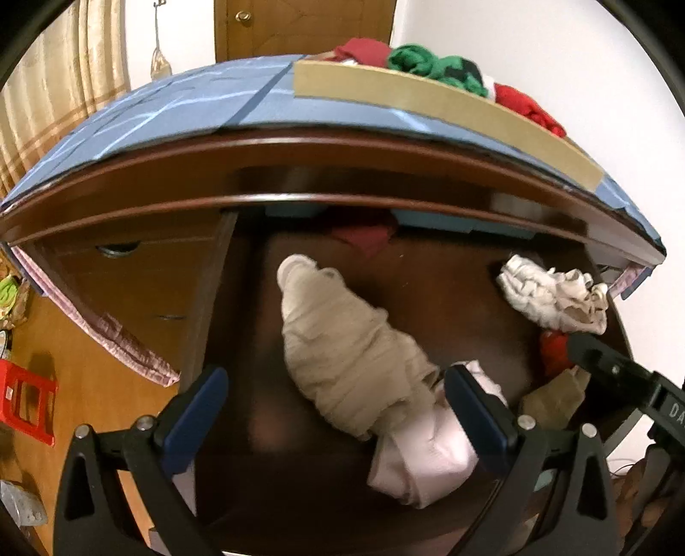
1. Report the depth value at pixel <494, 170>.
130 mm
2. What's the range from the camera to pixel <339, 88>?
152 mm
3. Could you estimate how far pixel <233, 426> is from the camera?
160 mm
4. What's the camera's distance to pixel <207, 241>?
225 mm
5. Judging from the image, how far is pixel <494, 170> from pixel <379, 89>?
100 mm
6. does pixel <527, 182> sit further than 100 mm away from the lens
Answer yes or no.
Yes
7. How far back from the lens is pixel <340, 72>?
140 mm
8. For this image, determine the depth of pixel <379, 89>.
148 mm
